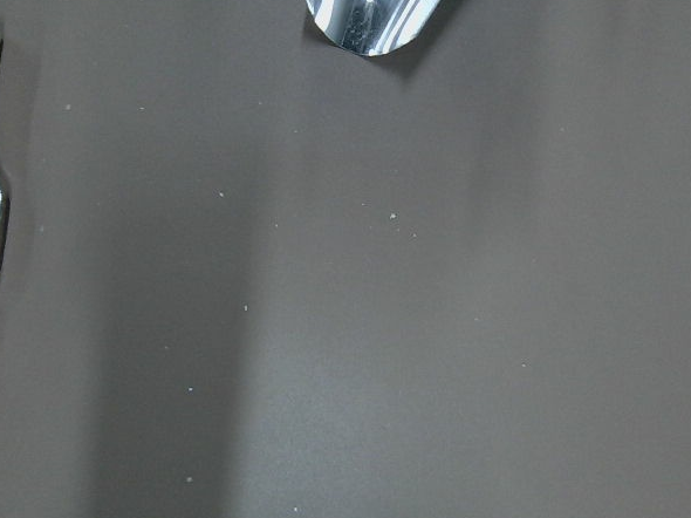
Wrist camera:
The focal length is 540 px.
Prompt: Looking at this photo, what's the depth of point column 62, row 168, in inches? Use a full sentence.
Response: The z-distance from the camera to point column 62, row 168 is 12.6 inches.

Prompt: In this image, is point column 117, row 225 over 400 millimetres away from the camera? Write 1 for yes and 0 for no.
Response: 0

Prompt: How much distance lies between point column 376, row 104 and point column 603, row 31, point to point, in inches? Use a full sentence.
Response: Measured point to point, point column 376, row 104 and point column 603, row 31 are 5.5 inches apart.

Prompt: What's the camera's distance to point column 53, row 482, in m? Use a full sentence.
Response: Point column 53, row 482 is at a depth of 0.331 metres.

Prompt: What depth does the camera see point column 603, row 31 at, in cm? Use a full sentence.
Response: The distance from the camera to point column 603, row 31 is 31.6 centimetres.

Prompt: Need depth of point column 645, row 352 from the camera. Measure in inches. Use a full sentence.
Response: Point column 645, row 352 lies at roughly 12.9 inches from the camera.

